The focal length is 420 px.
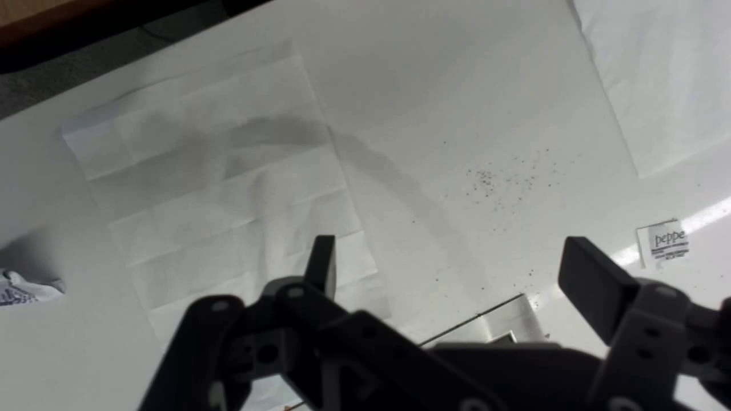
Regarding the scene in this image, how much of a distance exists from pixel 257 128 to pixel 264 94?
1.8 cm

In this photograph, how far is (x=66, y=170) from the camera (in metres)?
0.219

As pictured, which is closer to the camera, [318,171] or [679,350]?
[679,350]

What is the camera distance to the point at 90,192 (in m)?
0.220

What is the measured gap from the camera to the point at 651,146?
0.243 m

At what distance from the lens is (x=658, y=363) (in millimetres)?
82

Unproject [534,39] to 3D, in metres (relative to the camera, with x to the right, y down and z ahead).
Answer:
(0.092, -0.093, 0.232)

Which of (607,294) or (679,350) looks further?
(607,294)

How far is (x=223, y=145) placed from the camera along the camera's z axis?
8.83 inches

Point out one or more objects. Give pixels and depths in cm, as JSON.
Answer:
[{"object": "creased paper towel", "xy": [228, 188], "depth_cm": 22.6}]

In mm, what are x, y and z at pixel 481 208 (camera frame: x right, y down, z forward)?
(64, 1, 238)

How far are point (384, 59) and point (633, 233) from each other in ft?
0.579

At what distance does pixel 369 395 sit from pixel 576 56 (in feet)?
0.741

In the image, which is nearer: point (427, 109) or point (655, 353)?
point (655, 353)

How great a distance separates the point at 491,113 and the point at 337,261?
11.9 cm

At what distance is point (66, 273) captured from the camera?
0.728 ft

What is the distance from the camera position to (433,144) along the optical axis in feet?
0.763

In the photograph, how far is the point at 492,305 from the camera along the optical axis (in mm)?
242
